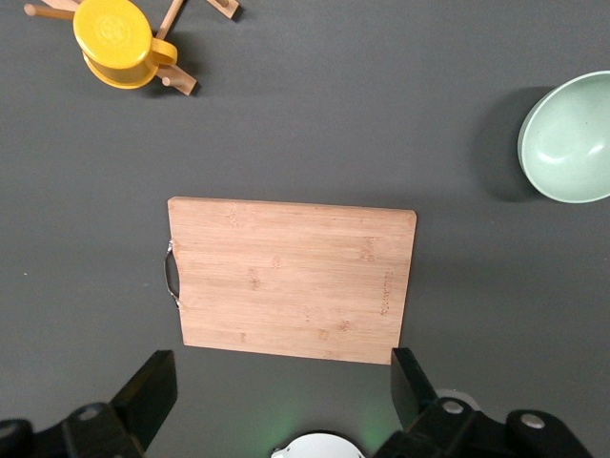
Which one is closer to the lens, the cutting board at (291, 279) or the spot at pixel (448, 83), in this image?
That would be the spot at pixel (448, 83).
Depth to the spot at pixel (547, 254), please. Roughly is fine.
Roughly 48 centimetres.
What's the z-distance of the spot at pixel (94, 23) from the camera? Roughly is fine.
I'd say 34 centimetres.
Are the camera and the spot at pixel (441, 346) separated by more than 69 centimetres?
No.
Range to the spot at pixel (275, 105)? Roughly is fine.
I'd estimate 46 centimetres.
